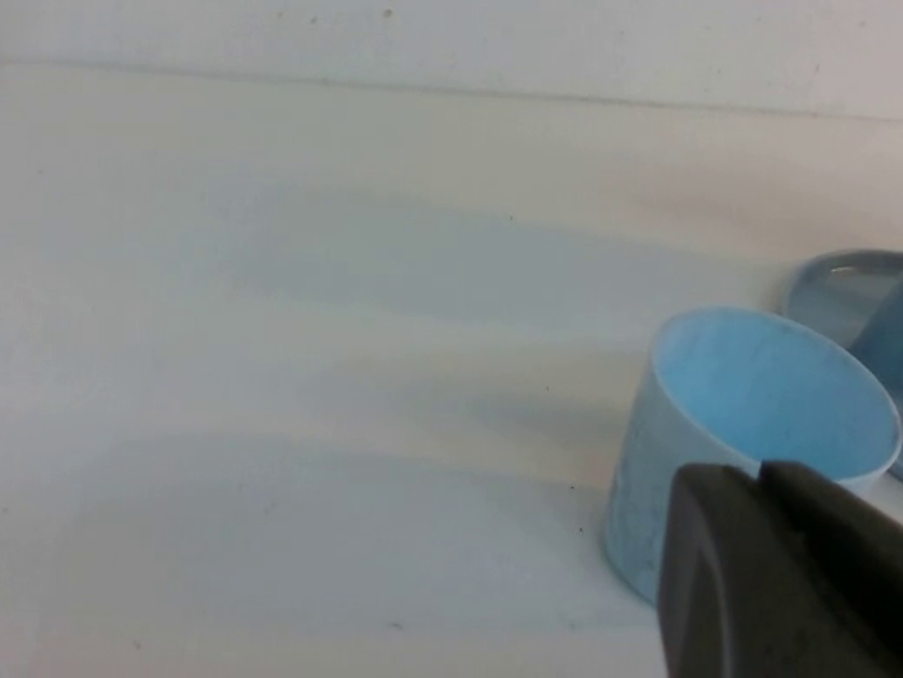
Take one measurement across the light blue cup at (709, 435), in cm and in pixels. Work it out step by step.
Physical size ≈ 9.0 cm
Opposite edges: (609, 490), (854, 357)
Apparent size = √((854 − 609)² + (490 − 357)²) = 279 px
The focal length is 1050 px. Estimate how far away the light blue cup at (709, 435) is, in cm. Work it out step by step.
Depth = focal length × physical size / apparent size = 1050 × 9.0 / 279 = 33.9 cm
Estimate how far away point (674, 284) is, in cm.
52.0
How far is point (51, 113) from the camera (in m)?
0.534
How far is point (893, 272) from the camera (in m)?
0.553
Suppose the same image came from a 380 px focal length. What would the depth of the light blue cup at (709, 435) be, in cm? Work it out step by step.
Depth = focal length × physical size / apparent size = 380 × 9.0 / 279 = 12.3 cm
